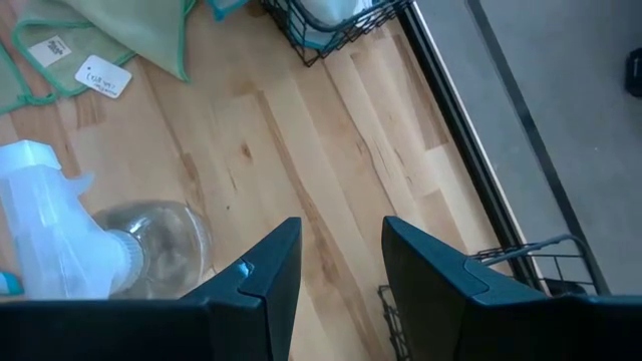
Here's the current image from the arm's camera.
Q: The bottle at (81, 241) sits on which side of the fingers, left or right?
a) right
b) left
A: b) left
Q: In the wrist camera's image, what's the vertical gap between the bottle at (81, 241) and the gripper's pointing direction?
A: 0.5 in down
